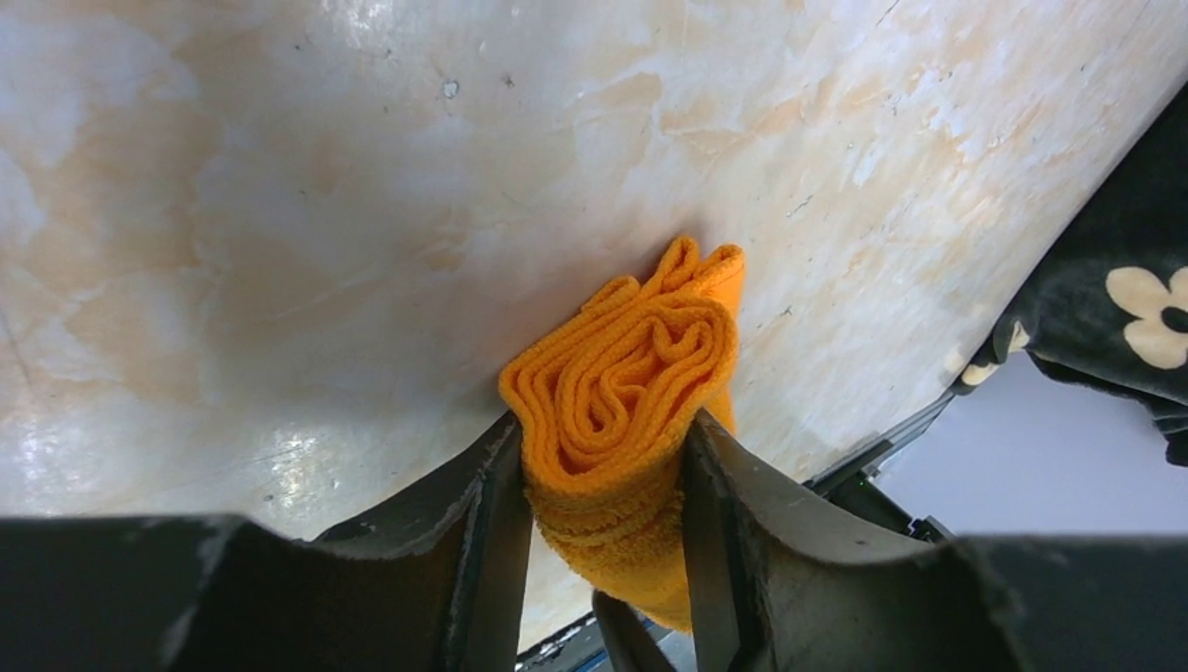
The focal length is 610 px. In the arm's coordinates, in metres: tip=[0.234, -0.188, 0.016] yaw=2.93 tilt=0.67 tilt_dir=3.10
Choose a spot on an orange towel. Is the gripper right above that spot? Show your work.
Orange towel: pixel (604, 391)
Spot straight below the gripper: (573, 383)
Gap right in the image ~ -0.006 m (measured parallel to the ground, though from here the point appears right of the landing spot)
Gap up in the image ~ 0.020 m
Image right, in the arm's axes = (cos(yaw), sin(yaw)) = (cos(2.93), sin(2.93)) = (-0.978, 0.210)
Image up, in the arm's axes = (-sin(yaw), cos(yaw)) = (-0.210, -0.978)
Move = gap right * image right + gap up * image up = -0.006 * (-0.978, 0.210) + 0.020 * (-0.210, -0.978) = (0.002, -0.021) m
Target = tip + move = (0.234, -0.188) + (0.002, -0.021) = (0.236, -0.209) m
Length of the move = sqrt(0.002**2 + (-0.021)**2) = 0.021 m
Lined up (within 0.02 m)? 0.021 >= 0.02, so no
